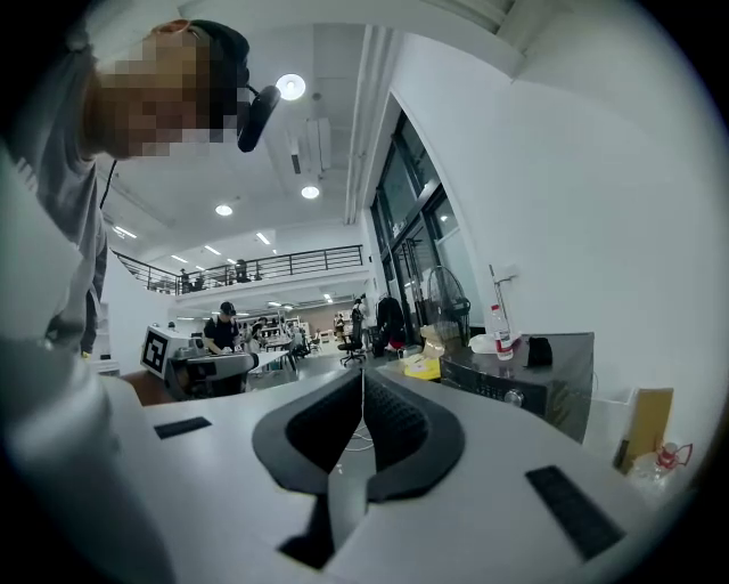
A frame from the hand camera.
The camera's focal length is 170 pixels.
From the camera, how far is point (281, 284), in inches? 194.5in.
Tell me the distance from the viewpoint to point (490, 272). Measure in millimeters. 1188mm.
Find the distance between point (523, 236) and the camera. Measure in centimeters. 87.4cm.
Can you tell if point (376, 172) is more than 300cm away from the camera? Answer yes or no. Yes.
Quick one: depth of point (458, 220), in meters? 1.450m.
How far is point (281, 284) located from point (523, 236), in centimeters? 541.9cm.
